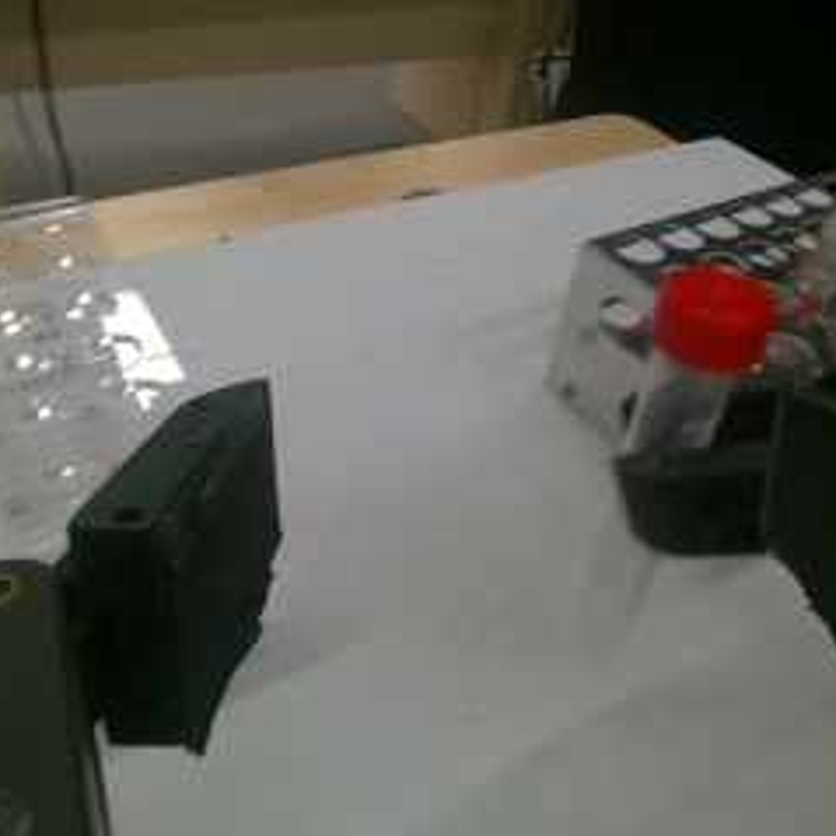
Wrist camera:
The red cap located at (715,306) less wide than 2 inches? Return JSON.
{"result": true}
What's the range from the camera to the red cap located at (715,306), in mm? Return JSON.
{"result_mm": 131}
